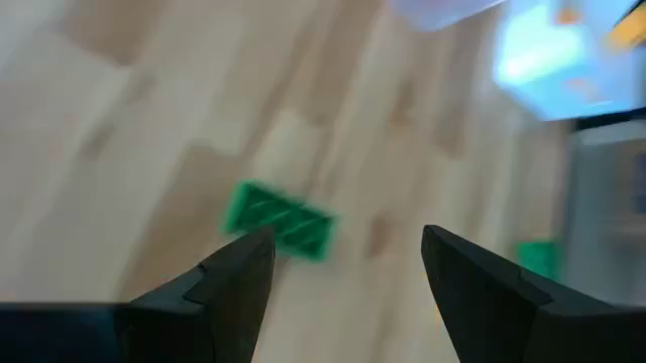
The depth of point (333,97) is 9.7 inches.
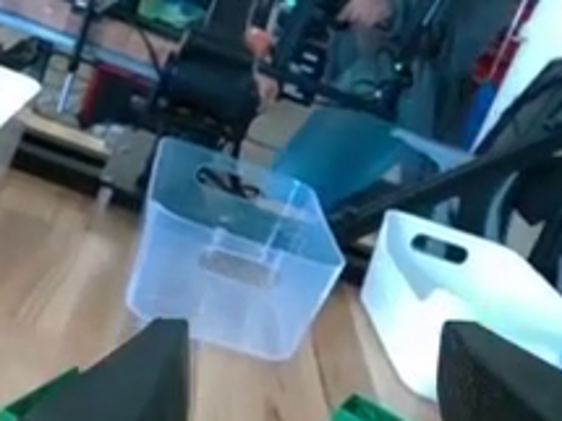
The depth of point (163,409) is 3.2 inches.
